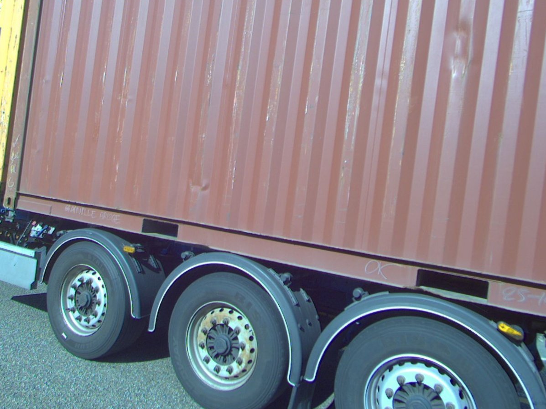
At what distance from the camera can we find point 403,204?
2676 mm

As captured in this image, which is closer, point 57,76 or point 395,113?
point 395,113

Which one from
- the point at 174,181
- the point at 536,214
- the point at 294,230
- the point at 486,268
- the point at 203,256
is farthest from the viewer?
the point at 203,256

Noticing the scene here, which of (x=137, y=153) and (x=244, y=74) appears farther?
(x=137, y=153)

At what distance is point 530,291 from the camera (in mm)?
2430

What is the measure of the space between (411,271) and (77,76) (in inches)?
128

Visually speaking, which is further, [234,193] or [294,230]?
[234,193]

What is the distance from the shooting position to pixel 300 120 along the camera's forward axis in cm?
298

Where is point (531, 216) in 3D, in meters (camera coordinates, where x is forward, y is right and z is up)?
(2.45, 1.31, -0.06)

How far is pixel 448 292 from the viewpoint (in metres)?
3.11

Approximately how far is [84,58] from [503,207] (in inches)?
137

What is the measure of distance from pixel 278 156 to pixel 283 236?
1.68 ft

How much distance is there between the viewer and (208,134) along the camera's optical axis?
3.33m

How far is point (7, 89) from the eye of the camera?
439cm

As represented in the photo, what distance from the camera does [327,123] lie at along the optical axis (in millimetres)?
2876

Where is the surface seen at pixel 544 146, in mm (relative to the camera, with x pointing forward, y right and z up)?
(2416, 1359, 283)

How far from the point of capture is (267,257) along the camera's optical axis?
3.04 meters

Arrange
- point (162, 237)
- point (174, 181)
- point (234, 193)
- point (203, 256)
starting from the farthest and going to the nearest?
point (203, 256)
point (162, 237)
point (174, 181)
point (234, 193)

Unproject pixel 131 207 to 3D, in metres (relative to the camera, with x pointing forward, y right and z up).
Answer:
(3.58, -1.16, -0.02)

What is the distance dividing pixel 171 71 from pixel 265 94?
863 millimetres

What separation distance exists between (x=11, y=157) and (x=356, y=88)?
3.46 meters

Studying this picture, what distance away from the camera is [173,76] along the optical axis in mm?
3463

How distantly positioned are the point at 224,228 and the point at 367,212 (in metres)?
0.99
